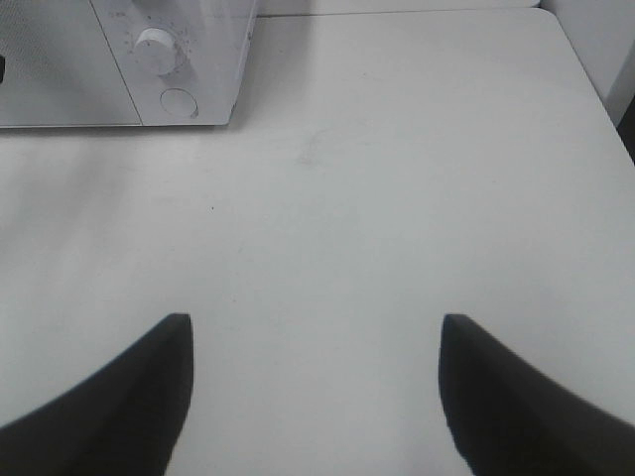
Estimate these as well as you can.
How far must the arm move sideways so the gripper is aligned with the microwave @ column 120, row 59?
Options: left 18 centimeters | right 18 centimeters
Answer: left 18 centimeters
how far in front of the tool tip is the microwave @ column 120, row 59, along the approach
Options: 39 centimeters | 26 centimeters
Answer: 39 centimeters
Up or down, and how much, to bring the fingers in line with the microwave @ column 120, row 59 in the wrist camera picture?
Options: down 4 centimeters | up 4 centimeters
Answer: up 4 centimeters
